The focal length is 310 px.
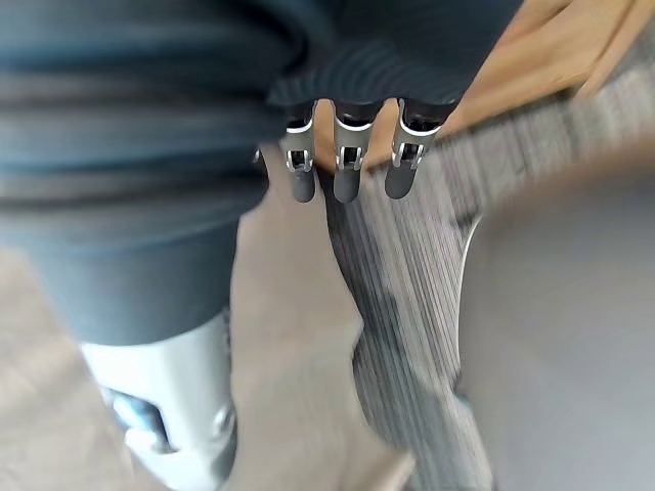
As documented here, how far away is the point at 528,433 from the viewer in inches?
6.49

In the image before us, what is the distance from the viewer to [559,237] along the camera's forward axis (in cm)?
16.1

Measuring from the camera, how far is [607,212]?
146 millimetres

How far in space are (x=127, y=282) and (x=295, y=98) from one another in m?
0.06

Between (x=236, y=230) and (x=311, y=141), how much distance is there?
0.08 metres

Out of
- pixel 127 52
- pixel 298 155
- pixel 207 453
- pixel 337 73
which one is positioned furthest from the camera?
pixel 298 155

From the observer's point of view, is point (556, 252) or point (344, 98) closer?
point (344, 98)

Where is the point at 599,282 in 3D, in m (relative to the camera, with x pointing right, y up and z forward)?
(0.129, -0.012, 0.142)

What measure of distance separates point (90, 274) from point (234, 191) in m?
0.04

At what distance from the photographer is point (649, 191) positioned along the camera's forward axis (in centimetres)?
13.3

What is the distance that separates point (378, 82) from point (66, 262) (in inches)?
2.97

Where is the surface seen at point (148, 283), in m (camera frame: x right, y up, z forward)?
(-0.042, -0.006, 0.076)

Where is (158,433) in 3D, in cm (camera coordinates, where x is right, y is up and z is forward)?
(-5.3, -5.8, 10.1)

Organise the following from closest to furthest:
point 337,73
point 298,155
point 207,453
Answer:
point 337,73 < point 207,453 < point 298,155

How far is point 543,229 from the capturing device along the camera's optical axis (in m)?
0.17

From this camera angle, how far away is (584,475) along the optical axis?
0.14m

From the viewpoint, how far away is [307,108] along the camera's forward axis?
0.11 m

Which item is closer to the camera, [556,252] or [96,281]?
[96,281]

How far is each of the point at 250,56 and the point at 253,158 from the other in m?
0.02

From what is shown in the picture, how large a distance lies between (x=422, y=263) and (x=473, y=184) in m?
0.23

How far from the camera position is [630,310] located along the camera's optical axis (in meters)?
0.13

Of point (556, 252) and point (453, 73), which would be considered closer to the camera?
point (453, 73)

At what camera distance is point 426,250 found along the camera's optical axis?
78.8 cm
